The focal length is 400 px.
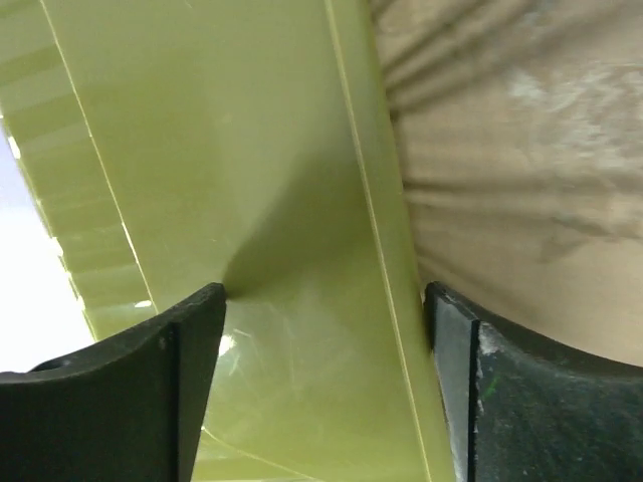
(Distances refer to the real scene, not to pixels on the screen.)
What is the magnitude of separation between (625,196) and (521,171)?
4.4cm

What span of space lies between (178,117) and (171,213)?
0.036m

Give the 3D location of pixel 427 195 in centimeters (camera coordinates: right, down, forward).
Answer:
(7.1, -3.7, 28.3)

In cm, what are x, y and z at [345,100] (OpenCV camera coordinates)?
(0.6, -4.8, 13.1)

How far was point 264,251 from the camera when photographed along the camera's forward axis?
0.150 metres

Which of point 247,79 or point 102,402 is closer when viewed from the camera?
point 102,402

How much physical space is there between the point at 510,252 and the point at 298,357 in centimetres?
13.7

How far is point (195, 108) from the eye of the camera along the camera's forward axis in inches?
5.54

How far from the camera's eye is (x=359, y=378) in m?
0.156

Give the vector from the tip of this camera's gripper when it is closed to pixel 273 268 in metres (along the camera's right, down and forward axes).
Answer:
(-0.020, -0.007, 0.001)

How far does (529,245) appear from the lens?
0.211 meters

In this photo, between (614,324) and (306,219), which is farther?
(614,324)

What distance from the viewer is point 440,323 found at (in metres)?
0.129

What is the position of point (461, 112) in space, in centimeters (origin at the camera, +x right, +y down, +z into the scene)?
(7.5, -7.5, 22.2)

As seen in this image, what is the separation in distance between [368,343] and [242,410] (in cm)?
6.7

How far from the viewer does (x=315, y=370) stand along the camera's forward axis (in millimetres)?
159

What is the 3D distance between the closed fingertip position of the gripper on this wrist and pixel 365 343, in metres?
0.027

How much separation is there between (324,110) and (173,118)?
56mm

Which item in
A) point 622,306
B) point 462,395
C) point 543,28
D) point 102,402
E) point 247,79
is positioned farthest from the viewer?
point 622,306

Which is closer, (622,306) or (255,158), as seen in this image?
(255,158)

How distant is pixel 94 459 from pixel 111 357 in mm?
18

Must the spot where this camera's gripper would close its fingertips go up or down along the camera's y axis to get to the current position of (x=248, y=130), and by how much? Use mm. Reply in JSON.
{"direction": "up", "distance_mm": 57}

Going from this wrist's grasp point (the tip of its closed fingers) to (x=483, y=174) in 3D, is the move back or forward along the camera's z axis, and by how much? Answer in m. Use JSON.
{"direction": "forward", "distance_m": 0.069}

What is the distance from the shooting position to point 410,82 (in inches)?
10.34

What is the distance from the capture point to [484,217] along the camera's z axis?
0.753 feet

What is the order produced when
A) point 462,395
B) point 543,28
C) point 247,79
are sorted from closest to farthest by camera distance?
point 462,395 → point 247,79 → point 543,28

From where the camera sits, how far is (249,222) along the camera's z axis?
148 mm
